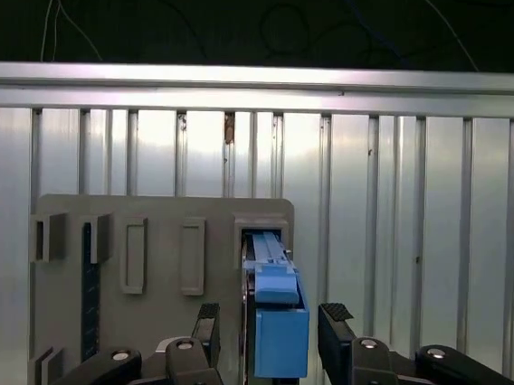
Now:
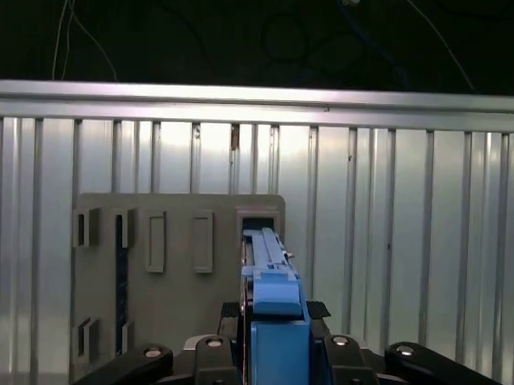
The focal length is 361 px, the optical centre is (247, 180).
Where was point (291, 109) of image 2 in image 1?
[298, 94]
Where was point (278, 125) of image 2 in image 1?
[282, 112]
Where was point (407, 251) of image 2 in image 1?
[441, 266]
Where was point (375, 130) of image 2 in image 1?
[401, 118]
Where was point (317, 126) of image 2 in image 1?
[329, 113]
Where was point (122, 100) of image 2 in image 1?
[91, 85]
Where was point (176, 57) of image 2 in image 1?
[170, 51]
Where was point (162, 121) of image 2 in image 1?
[140, 110]
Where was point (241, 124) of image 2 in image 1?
[236, 112]
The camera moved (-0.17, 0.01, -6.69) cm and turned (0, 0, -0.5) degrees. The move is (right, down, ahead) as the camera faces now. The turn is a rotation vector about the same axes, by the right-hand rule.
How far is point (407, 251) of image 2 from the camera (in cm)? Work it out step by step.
Match in image 1: (441, 266)
Lens distortion: small
With the camera's turn undone = (441, 266) rotated by (0, 0, 0.5) degrees = (440, 268)
Disparity in x = 440 − 407 = 33 px
Pixels from centre = 440 − 247 = 193 px
Depth = (focal length × move right − pixels from centre × move ahead) / disparity = (361 × (-0.17) − 193 × (-6.69)) / 33 = (-61.37 − (-1291.17)) / 33 = 1229.8 / 33 = 37.3 cm
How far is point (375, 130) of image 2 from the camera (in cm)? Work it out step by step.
Match in image 1: (401, 118)
Lens distortion: small
With the camera's turn undone = (401, 118) rotated by (0, 0, 0.5) degrees = (402, 119)
Disparity in x = 402 − 375 = 27 px
Pixels from centre = 402 − 247 = 155 px
Depth = (focal length × move right − pixels from centre × move ahead) / disparity = (361 × (-0.17) − 155 × (-6.69)) / 27 = (-61.37 − (-1036.95)) / 27 = 975.58 / 27 = 36.1 cm
